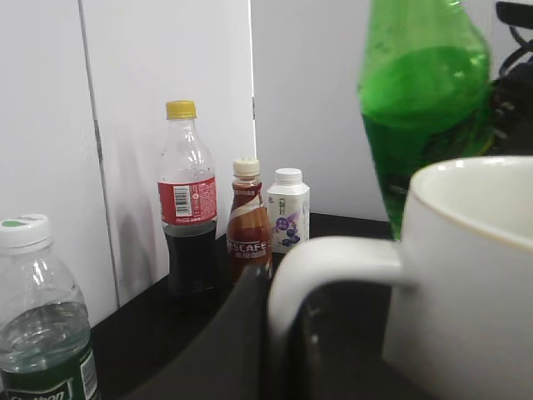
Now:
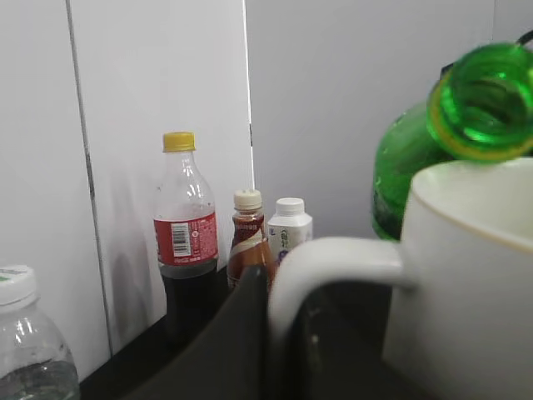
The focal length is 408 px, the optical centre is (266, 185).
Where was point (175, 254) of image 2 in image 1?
[177, 214]
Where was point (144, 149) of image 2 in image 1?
[149, 116]
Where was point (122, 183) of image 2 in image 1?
[128, 148]
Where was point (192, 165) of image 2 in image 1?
[194, 132]
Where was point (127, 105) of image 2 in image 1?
[132, 72]
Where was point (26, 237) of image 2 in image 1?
[40, 193]
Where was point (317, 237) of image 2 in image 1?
[315, 206]
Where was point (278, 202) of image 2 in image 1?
[277, 171]
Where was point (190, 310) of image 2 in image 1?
[190, 266]
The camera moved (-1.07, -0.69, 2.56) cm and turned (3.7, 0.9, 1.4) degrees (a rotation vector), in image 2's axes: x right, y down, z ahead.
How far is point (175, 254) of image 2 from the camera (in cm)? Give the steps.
In image 1: (177, 214)
Lens distortion: small
Corrected for the turn = (177, 214) rotated by (-3.7, -0.9, -1.4) degrees = (171, 243)
Shift in y = 243 - 254 = -11 px
Pixels from centre = 243 - 185 = 58 px
Depth = (focal length * move down - pixels from centre * move ahead) / shift = (408 * (-0.69) - 58 * 2.56) / (-11) = (-281.52 - 148.48) / (-11) = -430 / (-11) = 39.1 cm
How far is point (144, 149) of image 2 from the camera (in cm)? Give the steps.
In image 1: (149, 116)
Lens distortion: small
Corrected for the turn = (149, 116) rotated by (-3.7, -0.9, -1.4) degrees = (142, 146)
Shift in y = 146 - 149 = -3 px, too small to triangulate
Depth by eye ≈ 47.4 cm
